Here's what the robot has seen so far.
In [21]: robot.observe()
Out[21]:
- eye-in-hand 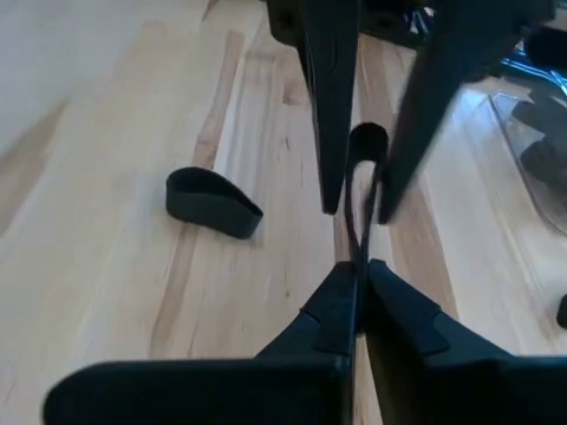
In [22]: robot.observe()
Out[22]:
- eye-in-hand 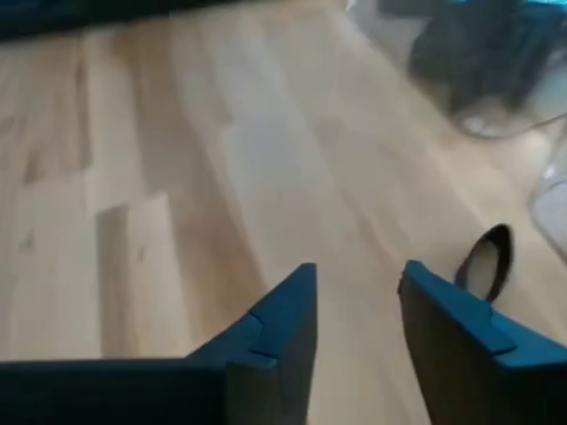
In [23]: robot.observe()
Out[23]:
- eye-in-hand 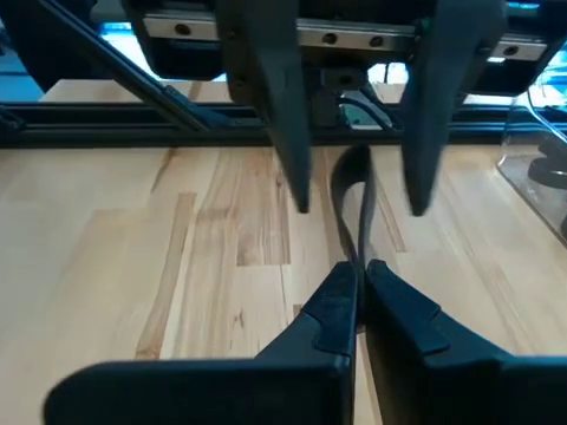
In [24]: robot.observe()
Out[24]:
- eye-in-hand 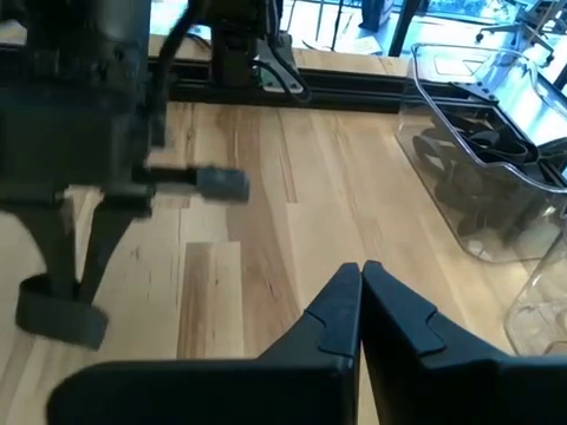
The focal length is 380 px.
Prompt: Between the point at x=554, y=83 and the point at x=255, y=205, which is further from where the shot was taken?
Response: The point at x=554, y=83 is the more distant one.

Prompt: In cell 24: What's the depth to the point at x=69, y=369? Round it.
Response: The depth is 25 centimeters.

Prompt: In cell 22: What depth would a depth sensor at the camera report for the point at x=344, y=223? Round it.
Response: It's 23 centimeters away.

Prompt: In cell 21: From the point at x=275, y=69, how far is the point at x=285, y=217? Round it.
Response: About 18 centimeters.

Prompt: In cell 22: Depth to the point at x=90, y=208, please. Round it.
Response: 26 centimeters, roughly.

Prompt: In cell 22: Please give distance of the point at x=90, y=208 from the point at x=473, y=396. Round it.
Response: Approximately 25 centimeters.

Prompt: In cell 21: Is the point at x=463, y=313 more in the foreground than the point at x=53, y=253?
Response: No.

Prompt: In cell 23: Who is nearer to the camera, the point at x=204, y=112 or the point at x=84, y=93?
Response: The point at x=204, y=112 is closer.

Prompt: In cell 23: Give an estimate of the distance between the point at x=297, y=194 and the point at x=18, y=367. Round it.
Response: Just about 23 centimeters.

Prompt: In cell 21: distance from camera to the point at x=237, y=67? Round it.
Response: 35 centimeters from the camera.

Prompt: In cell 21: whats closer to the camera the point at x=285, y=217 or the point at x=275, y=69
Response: The nearer one is the point at x=285, y=217.

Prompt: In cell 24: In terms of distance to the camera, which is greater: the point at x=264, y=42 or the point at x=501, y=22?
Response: The point at x=501, y=22, by depth.

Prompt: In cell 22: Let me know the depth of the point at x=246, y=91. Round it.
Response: 31 centimeters from the camera.

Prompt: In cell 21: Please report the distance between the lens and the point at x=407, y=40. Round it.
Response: 47 centimeters, roughly.

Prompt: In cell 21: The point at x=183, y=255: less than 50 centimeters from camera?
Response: Yes.

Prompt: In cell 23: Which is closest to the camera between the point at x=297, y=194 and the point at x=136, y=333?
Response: That's the point at x=297, y=194.

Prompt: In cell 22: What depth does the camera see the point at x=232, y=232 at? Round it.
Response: Maybe 24 centimeters.

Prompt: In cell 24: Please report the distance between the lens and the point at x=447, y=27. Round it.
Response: That's 314 centimeters.

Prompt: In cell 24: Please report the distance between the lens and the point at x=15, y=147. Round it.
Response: Roughly 17 centimeters.

